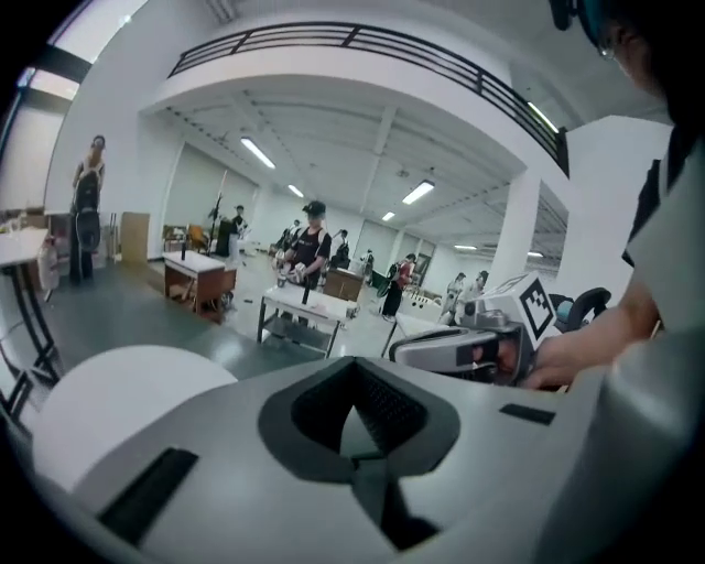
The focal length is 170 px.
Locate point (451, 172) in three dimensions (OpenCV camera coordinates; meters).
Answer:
(1.508, -1.635, 2.072)

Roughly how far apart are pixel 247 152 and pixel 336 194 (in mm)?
2725

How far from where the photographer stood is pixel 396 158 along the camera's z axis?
225.7cm

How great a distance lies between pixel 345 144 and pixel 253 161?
3.32 m

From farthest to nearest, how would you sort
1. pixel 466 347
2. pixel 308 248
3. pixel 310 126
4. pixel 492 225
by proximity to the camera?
pixel 492 225 → pixel 310 126 → pixel 308 248 → pixel 466 347

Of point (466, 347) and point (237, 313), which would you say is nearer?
point (466, 347)

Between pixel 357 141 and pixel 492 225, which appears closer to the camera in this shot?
pixel 357 141

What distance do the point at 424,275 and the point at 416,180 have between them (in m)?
2.69

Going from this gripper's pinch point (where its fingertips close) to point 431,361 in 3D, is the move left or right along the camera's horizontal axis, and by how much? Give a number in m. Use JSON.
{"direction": "right", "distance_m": 0.064}

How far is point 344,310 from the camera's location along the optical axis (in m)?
1.44

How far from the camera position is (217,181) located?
3.40 metres

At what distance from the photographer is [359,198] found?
4588 millimetres

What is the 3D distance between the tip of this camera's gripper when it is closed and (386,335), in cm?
305.4

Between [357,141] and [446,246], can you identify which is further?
[446,246]

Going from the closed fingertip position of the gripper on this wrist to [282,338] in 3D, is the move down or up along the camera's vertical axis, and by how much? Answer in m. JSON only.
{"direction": "down", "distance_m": 0.599}

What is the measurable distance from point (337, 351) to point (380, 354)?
0.65m

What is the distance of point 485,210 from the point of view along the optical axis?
272.2 centimetres

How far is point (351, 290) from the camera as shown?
3542mm

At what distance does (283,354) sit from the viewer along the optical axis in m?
1.29

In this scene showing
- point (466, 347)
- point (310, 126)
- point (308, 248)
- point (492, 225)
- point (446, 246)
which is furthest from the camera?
point (446, 246)

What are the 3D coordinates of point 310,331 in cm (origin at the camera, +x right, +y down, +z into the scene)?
(-41.8, 51.5, 156.7)

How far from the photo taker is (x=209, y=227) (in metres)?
3.73

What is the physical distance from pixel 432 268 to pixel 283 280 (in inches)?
164.92

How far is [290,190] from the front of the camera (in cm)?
465.3

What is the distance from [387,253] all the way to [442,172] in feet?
9.35

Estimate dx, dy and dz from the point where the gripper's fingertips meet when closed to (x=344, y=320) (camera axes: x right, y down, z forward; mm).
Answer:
(-74, 273, 1180)

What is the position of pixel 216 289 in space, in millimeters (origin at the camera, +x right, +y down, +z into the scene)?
(-1491, 114, 1524)
